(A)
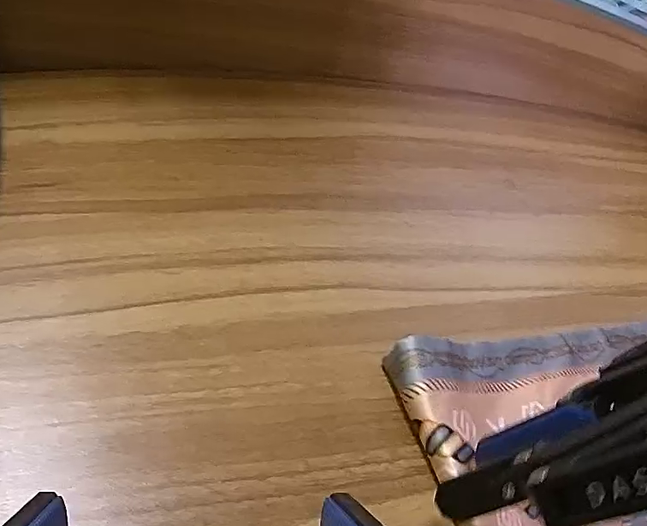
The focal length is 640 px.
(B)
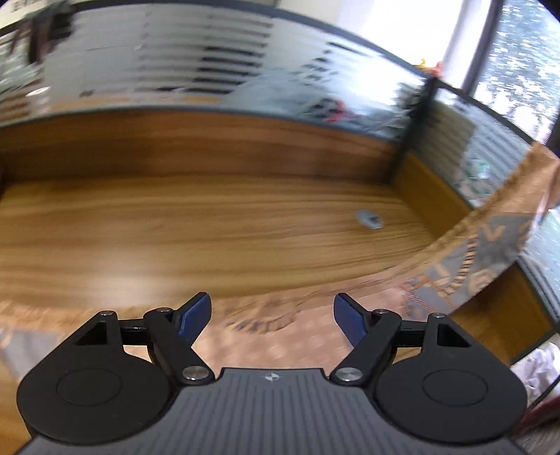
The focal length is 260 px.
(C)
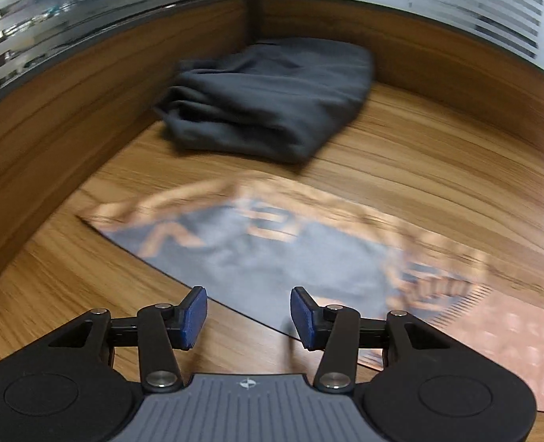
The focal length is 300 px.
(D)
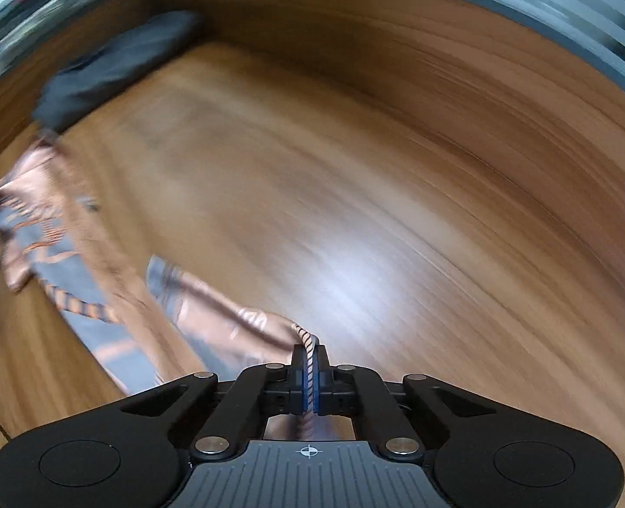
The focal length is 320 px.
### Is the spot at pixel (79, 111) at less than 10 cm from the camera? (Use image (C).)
nope

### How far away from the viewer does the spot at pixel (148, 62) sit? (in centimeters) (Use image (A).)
49.4 cm

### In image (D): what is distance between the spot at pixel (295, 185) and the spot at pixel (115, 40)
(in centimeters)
47.4 cm

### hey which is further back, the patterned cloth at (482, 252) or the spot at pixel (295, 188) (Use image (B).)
the spot at pixel (295, 188)

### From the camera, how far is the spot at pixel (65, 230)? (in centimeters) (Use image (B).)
32.4 cm

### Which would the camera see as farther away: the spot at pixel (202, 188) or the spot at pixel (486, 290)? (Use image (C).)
the spot at pixel (202, 188)

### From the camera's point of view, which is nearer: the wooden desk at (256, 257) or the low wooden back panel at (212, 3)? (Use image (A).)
the wooden desk

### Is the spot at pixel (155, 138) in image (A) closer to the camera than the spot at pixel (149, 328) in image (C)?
nope

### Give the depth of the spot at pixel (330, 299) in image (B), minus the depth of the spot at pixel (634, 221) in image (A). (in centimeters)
-19.7 cm

